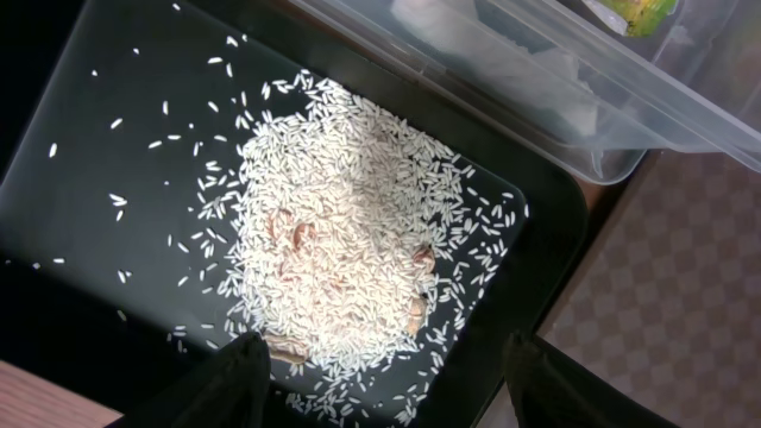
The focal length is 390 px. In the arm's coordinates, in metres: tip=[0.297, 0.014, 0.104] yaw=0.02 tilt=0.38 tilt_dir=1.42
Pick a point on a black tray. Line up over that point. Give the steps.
Black tray: pixel (56, 224)
Spot straight below the gripper: (367, 263)
Error right in the picture ≈ -0.160 m
Error up in the picture ≈ 0.018 m
Picture right, in the arm's axes = (cos(yaw), sin(yaw)) = (cos(0.02), sin(0.02)) = (1.000, 0.020)
Picture up, in the arm's axes = (-sin(yaw), cos(yaw)) = (-0.020, 1.000)
Move = error right * picture right + error up * picture up = -0.160 * (1.000, 0.020) + 0.018 * (-0.020, 1.000) = (-0.160, 0.015) m
Target = tip + move = (0.297, 0.014) + (-0.160, 0.015) = (0.137, 0.029) m
Distance to move = sqrt((-0.160)^2 + 0.015^2) = 0.161 m
Lined up before moving (within 0.02 m)? 0.161 >= 0.02, so no
